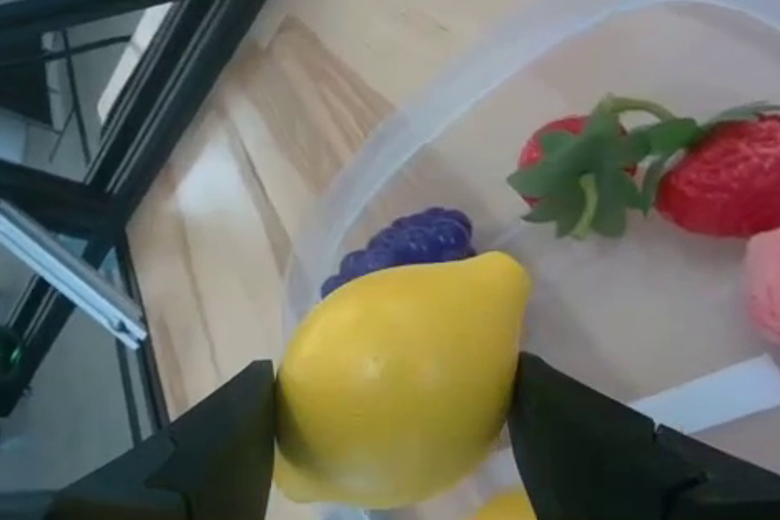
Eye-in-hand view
The TCP must translate sideways to align with the red strawberry, by 3.0in right.
The gripper, to aim squarely at the red strawberry, must move in the image up.
The gap between the jaw tips and the yellow toy lemon is about 0.8in.
In the pointing direction, the distance still to close between the jaws and the red strawberry is 1.3in.
